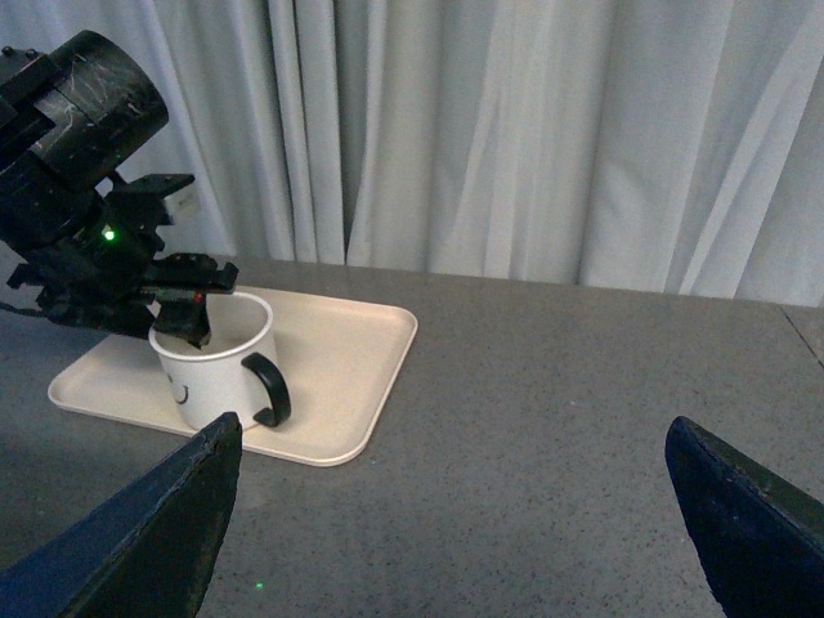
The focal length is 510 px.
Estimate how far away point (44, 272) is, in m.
0.330
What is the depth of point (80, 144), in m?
0.283
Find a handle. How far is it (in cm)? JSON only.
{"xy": [271, 417], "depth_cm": 42.0}
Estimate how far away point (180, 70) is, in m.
0.584
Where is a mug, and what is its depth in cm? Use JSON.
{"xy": [233, 374], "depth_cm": 40.2}
